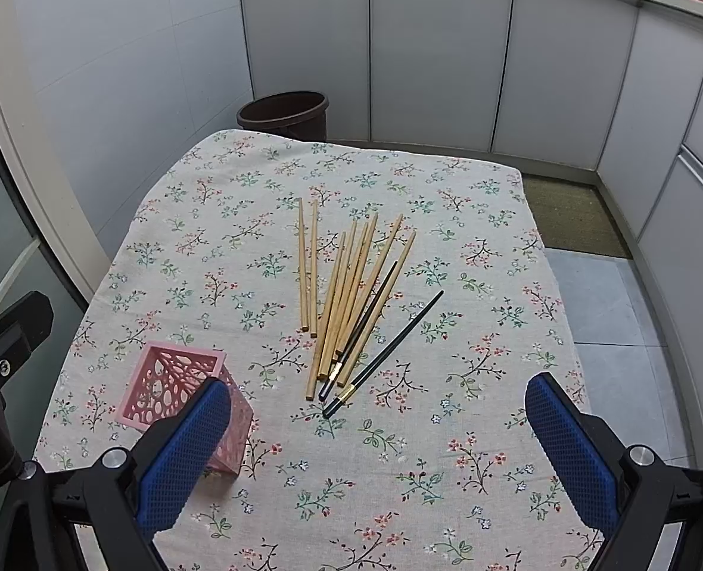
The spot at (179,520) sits 25 cm from the camera.
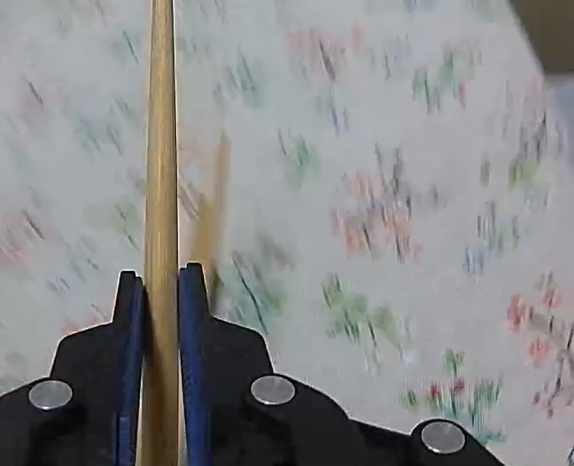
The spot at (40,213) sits 29 cm from the camera.
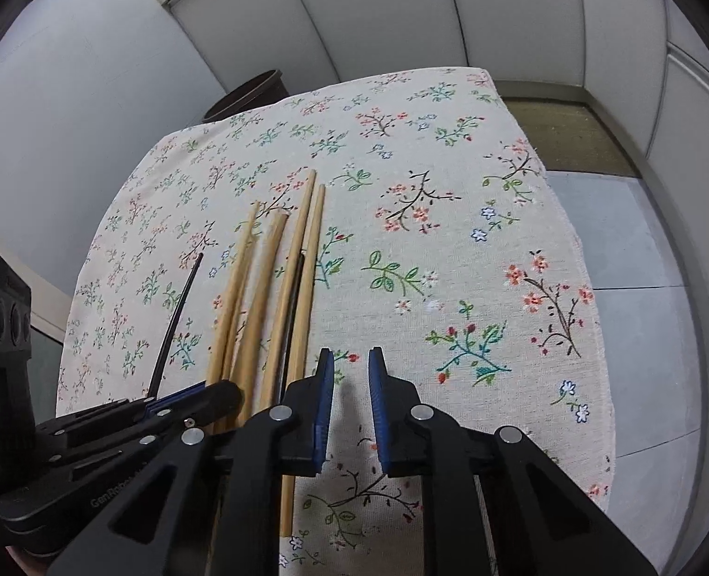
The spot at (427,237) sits 16 cm from the camera.
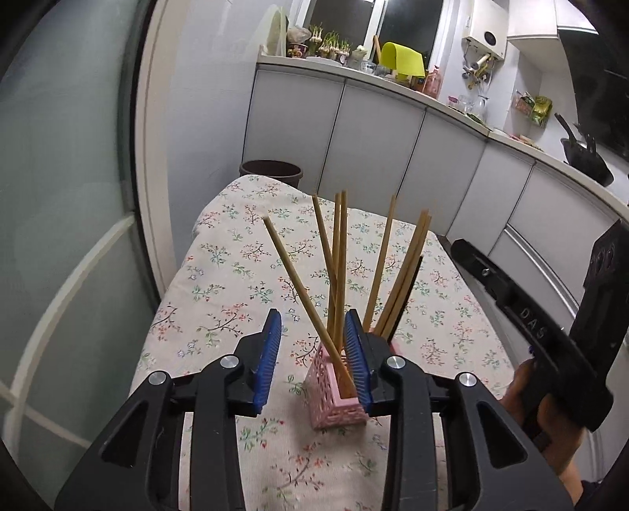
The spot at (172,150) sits 46 cm from the camera.
